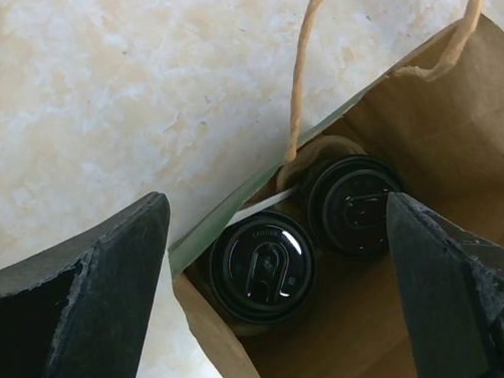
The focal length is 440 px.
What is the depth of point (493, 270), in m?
0.083
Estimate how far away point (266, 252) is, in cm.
33.5
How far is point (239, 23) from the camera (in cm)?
48.9
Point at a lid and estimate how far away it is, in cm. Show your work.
Pixel: (261, 253)
Edge pixels: (214, 294), (312, 245)
Span in the image = sqrt((312 - 214)**2 + (294 - 245)**2) = 110 px
Real span ~ 8.4 cm
Distance from the camera = focal length * real span / span in the image = 440 * 8.4 / 110 = 33.6 cm
